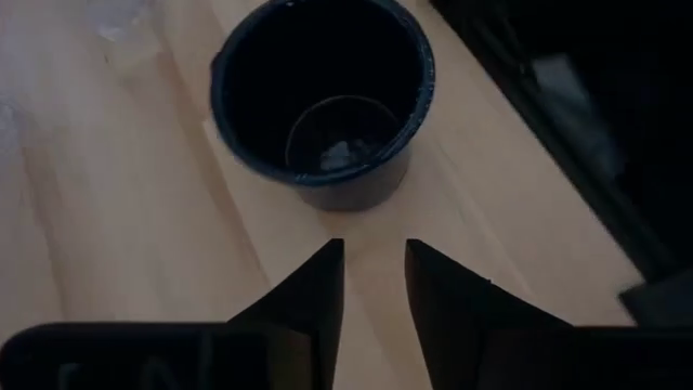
Camera-to-point at (644, 224) range? Round it. Answer: 22 centimeters or so.
Find the distance between the point at (379, 248) and the camera. Round it. Answer: It's roughly 23 centimeters from the lens.
The point at (519, 185) — depth? Round it. Answer: Depth: 24 centimeters.
how far the point at (322, 230) from the point at (447, 191)
Round it. Answer: 9 centimeters or so.
What's the distance to the point at (174, 296) from the camera position? Round it. Answer: It's 24 centimeters away.
Estimate the camera's range to the point at (322, 230). Round it. Answer: It's about 24 centimeters away.
Tell me the distance between the point at (174, 296) and the point at (644, 224). Round it. Answer: approx 31 centimeters
Estimate how far from the lens the point at (203, 141) is. Round it. Answer: It's about 27 centimeters away.
